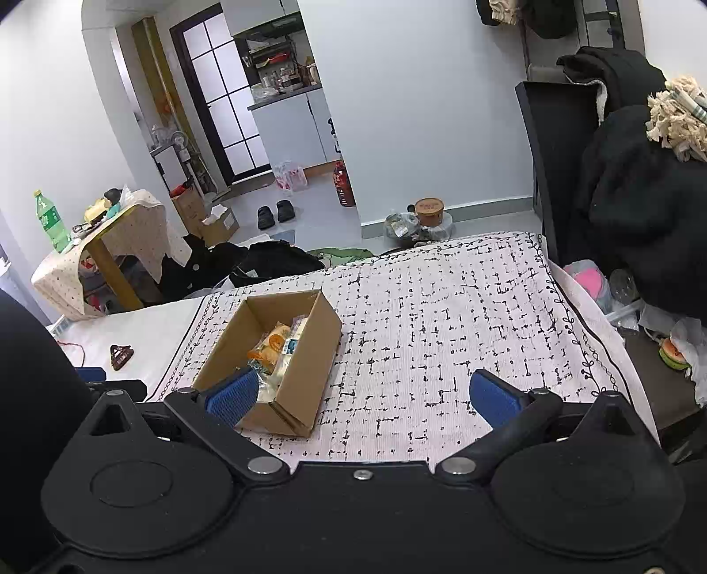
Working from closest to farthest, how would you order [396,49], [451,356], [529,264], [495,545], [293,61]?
[495,545] < [451,356] < [529,264] < [396,49] < [293,61]

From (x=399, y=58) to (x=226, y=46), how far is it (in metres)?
2.327

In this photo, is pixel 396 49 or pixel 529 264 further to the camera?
pixel 396 49

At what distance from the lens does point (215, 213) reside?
2.100 metres

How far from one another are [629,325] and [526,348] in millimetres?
205

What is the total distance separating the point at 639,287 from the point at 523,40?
1.321 m

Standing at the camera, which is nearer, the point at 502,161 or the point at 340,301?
the point at 340,301

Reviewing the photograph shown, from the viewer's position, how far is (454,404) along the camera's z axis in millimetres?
393

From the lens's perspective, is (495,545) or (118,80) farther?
(118,80)

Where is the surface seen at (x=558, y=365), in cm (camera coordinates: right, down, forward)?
(26.2, 10.2, 38.0)

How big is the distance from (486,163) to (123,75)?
128.58 inches

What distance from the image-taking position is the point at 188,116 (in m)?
2.731

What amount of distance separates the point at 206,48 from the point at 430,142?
105.71 inches

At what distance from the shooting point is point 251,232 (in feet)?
7.082

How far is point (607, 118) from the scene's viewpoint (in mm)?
381

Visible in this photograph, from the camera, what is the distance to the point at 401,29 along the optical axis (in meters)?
1.070

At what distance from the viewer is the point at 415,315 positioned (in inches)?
21.29

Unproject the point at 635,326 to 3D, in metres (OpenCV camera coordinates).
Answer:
(0.444, 0.059, 0.400)

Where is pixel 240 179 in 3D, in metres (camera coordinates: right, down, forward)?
(-1.335, -1.202, 3.268)

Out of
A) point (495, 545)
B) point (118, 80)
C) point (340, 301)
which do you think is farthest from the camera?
point (118, 80)

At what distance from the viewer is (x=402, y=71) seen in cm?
120.3

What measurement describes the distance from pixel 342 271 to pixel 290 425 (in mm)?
373

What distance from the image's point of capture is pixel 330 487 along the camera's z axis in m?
0.051
